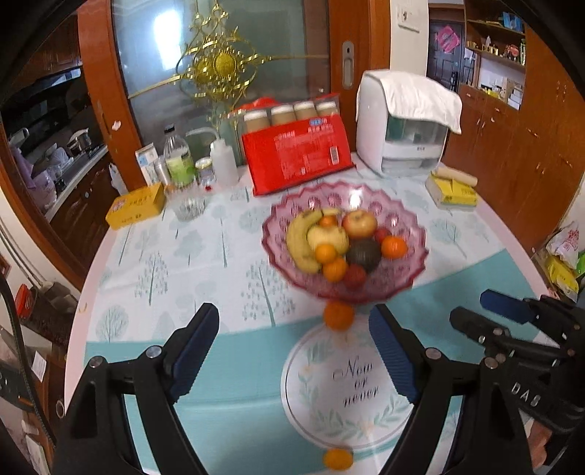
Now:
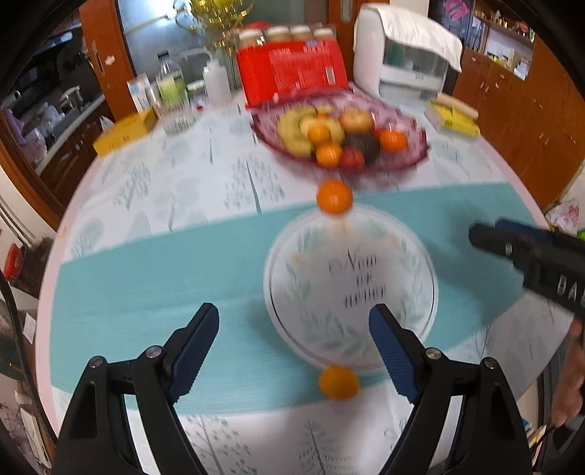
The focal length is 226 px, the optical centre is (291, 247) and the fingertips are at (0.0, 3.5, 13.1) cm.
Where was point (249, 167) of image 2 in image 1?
[262, 276]
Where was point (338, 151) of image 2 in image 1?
[343, 267]
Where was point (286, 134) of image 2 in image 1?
[295, 251]
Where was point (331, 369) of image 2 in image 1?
[332, 449]
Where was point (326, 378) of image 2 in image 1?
[328, 455]
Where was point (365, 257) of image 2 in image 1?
[362, 364]
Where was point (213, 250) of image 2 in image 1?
[236, 359]
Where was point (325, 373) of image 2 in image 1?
[328, 452]
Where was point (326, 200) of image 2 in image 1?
[331, 318]
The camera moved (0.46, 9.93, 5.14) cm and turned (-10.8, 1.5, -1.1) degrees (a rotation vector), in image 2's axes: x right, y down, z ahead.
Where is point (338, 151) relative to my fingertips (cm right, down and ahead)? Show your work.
Match in image 1: (343, 267)
Lens distortion: too large to triangulate
Depth by eye ≈ 28.4 cm
Right of the camera ≈ 6.5 cm
Down from the camera ≈ -13.2 cm
Offset = (right, down, depth) − fingertips = (6.5, -13.2, 28.4) − (0.0, 3.5, 13.1) = (6.5, -16.7, 15.3) cm
Would the fingertips close on that exact spot? no
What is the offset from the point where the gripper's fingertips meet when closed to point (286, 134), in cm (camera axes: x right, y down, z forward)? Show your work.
Match in image 1: (295, 251)
Lens distortion: too large to triangulate
Depth by eye ≈ 28.8 cm
Right of the camera ≈ -0.6 cm
Down from the camera ≈ -15.8 cm
Offset = (right, down, depth) − fingertips = (-0.6, -15.8, 28.8) − (0.0, 3.5, 13.1) = (-0.6, -19.3, 15.7) cm
Would the fingertips close on that exact spot? no
